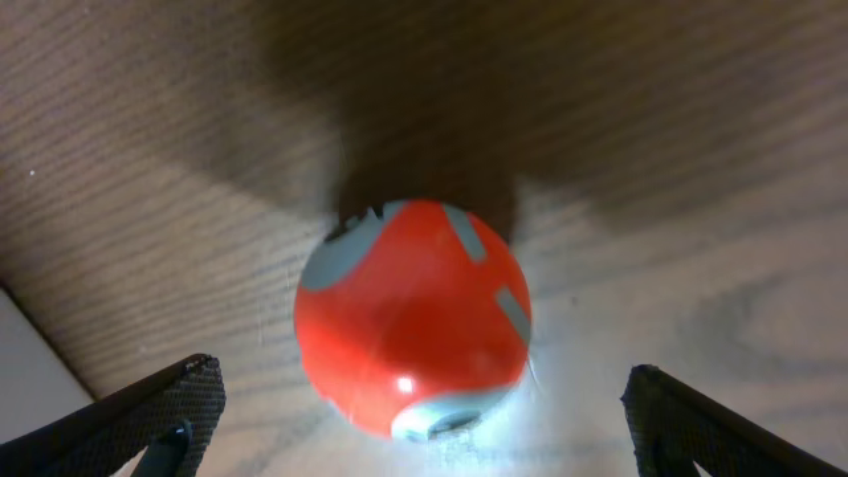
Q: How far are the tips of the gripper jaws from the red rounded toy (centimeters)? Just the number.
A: 2.3
